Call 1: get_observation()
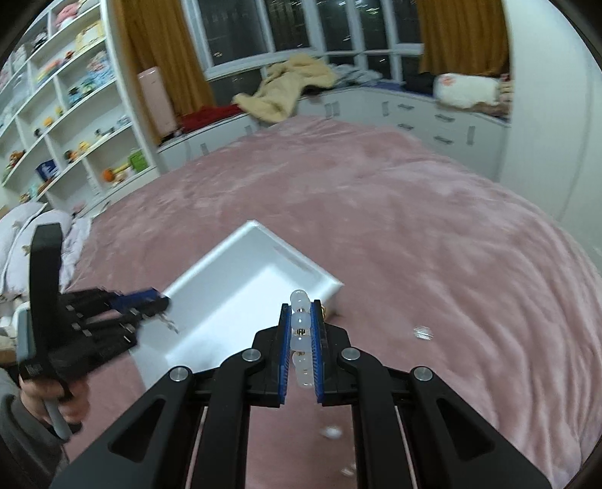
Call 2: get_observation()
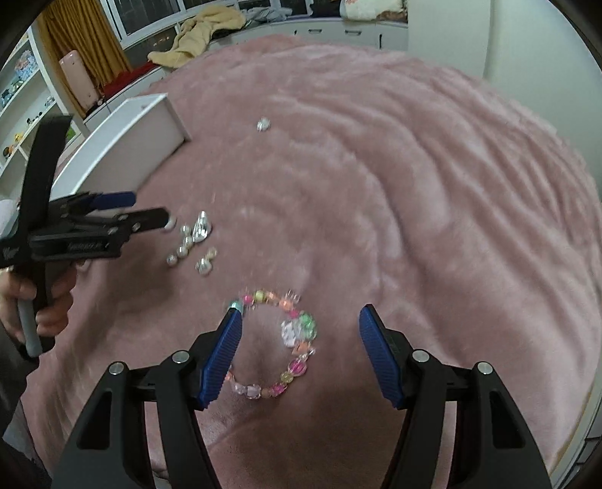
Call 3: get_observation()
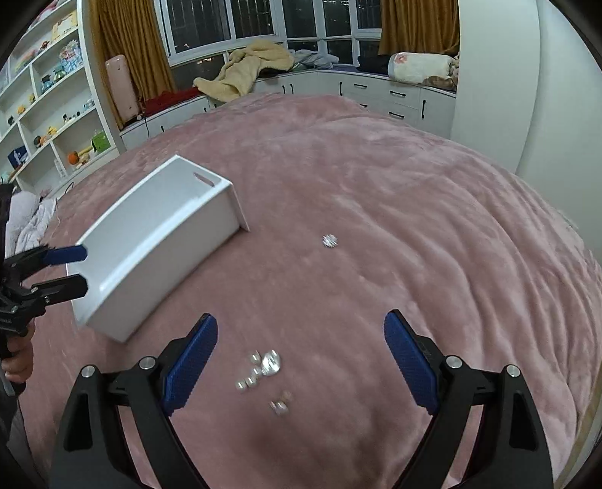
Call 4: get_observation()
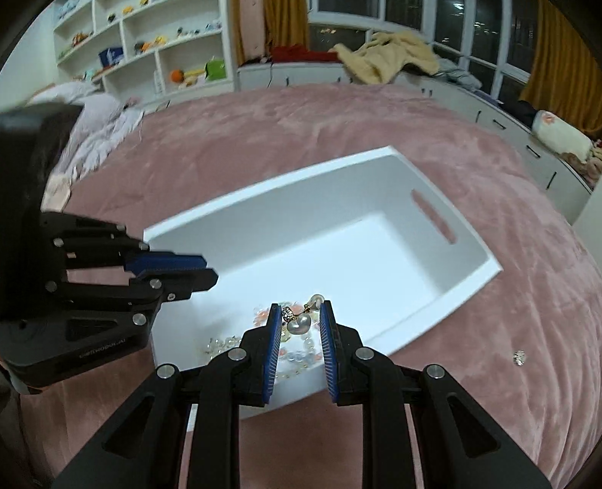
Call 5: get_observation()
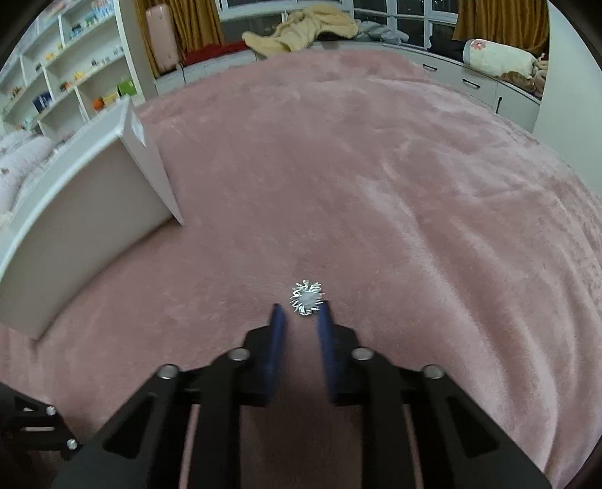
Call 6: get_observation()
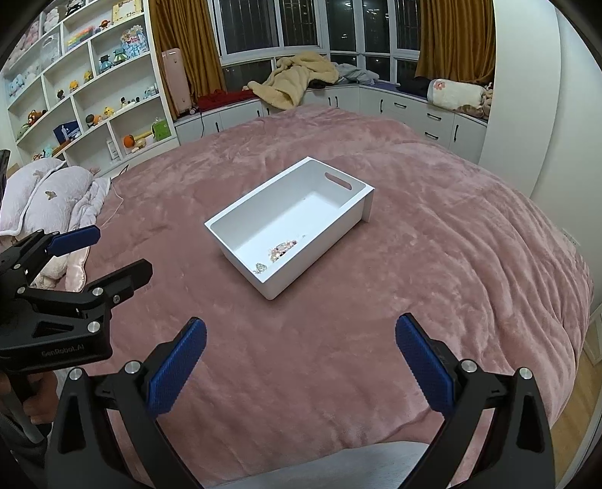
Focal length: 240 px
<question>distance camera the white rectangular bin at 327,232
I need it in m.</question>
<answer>0.42 metres</answer>
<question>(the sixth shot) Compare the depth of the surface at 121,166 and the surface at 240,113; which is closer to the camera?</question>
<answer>The surface at 121,166</answer>
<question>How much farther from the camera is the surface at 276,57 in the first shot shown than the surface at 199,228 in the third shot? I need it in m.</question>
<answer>1.44 metres</answer>
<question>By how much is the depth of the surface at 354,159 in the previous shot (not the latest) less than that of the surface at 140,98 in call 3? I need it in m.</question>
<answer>1.07 metres</answer>
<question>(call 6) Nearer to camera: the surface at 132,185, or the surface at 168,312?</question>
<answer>The surface at 168,312</answer>
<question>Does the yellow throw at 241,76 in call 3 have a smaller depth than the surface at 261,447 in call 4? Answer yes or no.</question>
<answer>No</answer>
